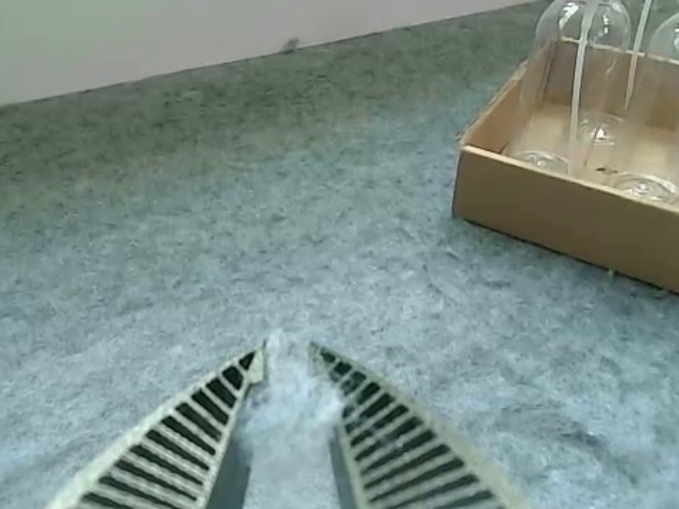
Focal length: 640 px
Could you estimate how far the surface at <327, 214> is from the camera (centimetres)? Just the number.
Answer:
33.3
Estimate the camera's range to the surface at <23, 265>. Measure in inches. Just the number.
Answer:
11.7
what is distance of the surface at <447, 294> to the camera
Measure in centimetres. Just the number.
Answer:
29.1
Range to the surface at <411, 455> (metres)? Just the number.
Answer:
0.099
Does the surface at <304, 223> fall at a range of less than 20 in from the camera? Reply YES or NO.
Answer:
YES
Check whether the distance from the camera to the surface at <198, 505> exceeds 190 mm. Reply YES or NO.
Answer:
NO
